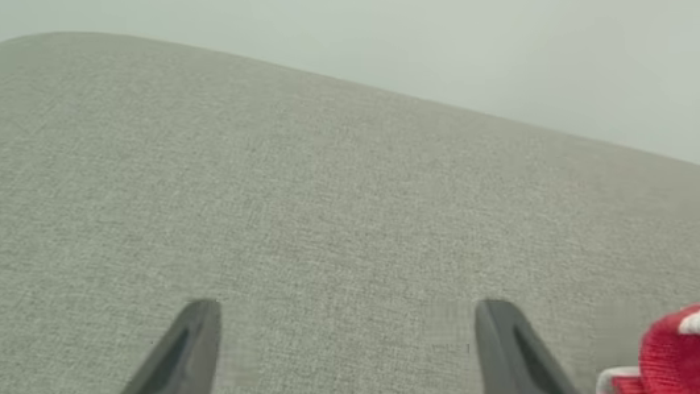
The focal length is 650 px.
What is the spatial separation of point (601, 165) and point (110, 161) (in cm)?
29.6

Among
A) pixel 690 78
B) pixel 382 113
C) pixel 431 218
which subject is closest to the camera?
pixel 431 218

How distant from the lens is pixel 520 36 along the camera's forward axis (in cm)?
61.4

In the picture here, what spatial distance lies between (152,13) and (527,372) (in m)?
0.622

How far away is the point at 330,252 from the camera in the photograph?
0.278 metres

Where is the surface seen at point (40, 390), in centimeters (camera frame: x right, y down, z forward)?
(-10.2, 6.3, 20.3)

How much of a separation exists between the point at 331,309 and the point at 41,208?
13.6cm

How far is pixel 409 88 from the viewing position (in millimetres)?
646

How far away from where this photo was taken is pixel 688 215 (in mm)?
370

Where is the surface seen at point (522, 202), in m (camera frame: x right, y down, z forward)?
(0.091, 0.003, 0.343)

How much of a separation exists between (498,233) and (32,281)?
0.207 metres

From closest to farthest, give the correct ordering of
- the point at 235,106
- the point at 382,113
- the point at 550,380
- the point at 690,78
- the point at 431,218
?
the point at 550,380 < the point at 431,218 < the point at 235,106 < the point at 382,113 < the point at 690,78

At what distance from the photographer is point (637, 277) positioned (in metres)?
0.302

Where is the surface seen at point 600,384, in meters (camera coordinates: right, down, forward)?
(0.092, 0.069, 0.231)

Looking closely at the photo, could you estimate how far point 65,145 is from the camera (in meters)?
0.321

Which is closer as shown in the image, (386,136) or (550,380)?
(550,380)

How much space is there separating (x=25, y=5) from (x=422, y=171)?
493 mm

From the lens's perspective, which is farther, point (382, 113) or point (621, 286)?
point (382, 113)

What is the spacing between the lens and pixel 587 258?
1.004 feet

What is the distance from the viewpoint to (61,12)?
0.641m

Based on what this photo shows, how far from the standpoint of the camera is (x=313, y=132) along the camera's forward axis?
0.371 meters

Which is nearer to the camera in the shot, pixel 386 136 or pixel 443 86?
pixel 386 136

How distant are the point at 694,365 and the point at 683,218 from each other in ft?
0.603
